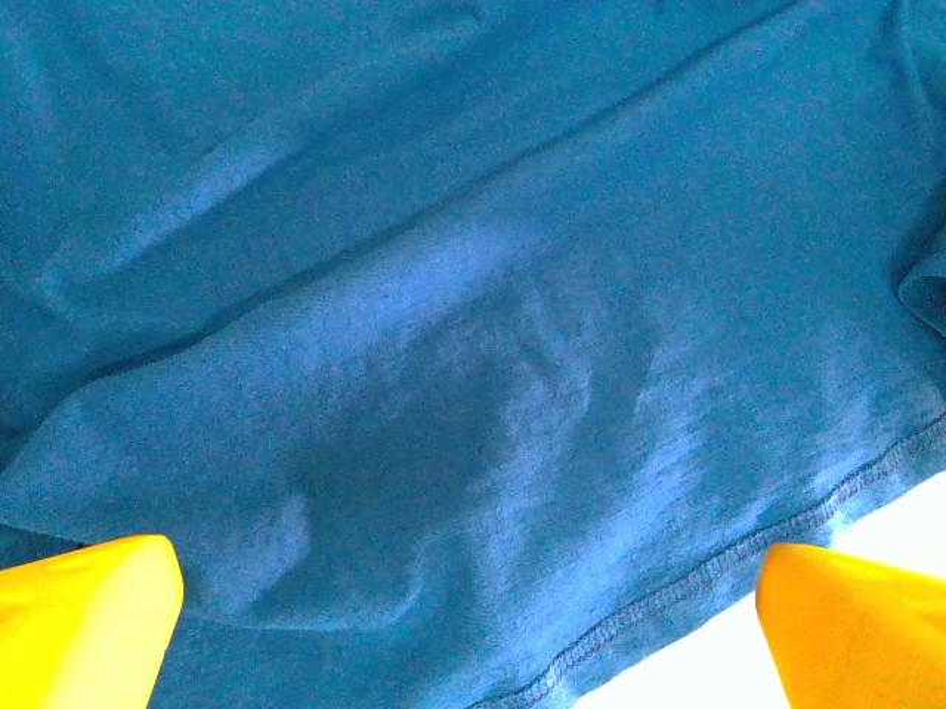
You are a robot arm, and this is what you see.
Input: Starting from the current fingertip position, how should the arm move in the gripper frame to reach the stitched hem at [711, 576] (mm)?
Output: Right by 82mm; down by 79mm; forward by 74mm.
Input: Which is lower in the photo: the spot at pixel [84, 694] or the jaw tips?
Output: The spot at pixel [84, 694].
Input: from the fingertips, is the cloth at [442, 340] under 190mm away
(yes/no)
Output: Yes.
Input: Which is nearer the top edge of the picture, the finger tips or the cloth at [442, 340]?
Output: The cloth at [442, 340].
